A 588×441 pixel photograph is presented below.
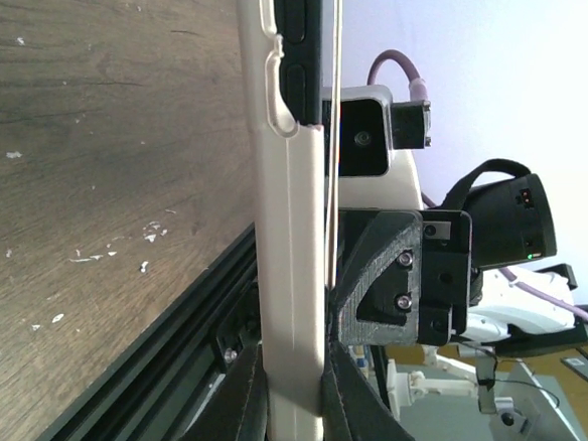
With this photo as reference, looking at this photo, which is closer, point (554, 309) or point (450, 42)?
point (554, 309)

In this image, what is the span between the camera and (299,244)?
0.069m

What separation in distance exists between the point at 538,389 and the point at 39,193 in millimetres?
947

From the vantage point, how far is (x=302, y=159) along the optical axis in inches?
2.59

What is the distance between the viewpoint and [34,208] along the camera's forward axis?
0.245 meters

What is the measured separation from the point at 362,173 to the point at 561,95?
57.6 centimetres

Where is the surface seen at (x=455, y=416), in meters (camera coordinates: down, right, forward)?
(1.370, 1.131, 2.738)

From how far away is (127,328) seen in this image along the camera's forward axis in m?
0.305

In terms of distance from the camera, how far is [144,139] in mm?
358

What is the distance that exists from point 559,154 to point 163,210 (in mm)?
621

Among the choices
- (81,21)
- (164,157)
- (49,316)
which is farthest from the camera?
(164,157)

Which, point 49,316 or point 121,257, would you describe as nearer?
point 49,316

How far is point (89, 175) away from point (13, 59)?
3.36 inches

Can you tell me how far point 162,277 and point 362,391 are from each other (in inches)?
12.44

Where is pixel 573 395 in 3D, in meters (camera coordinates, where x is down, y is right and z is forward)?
(1.433, 2.292, 3.214)

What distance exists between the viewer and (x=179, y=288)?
1.233 feet

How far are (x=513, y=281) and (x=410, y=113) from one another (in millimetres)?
284

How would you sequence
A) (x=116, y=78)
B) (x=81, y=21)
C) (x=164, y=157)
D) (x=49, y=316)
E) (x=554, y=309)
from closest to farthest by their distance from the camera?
(x=49, y=316), (x=81, y=21), (x=116, y=78), (x=164, y=157), (x=554, y=309)

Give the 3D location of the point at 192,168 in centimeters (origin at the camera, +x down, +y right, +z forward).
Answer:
(-5.6, -11.0, 42.9)

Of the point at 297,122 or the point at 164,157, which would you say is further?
the point at 164,157

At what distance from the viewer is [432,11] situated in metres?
0.611

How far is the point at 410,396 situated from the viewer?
4.512ft

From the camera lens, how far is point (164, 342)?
0.346m
